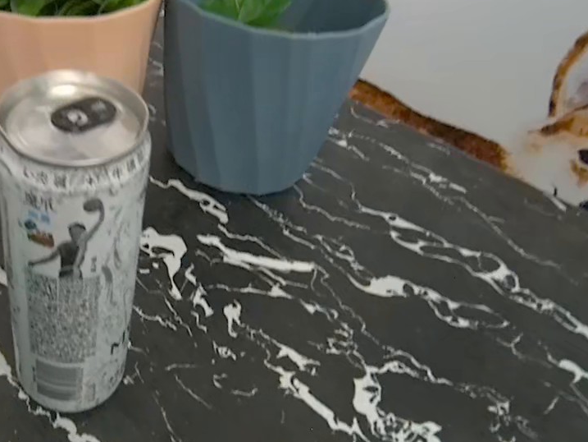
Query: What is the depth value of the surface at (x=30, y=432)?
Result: 23.8 centimetres.
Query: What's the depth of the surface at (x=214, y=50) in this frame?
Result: 32.3 centimetres.
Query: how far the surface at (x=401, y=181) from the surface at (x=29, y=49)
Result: 29.0 centimetres.
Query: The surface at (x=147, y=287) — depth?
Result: 32.1 centimetres.
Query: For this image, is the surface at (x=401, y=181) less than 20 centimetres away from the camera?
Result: No.
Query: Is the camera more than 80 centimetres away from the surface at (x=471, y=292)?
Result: No.
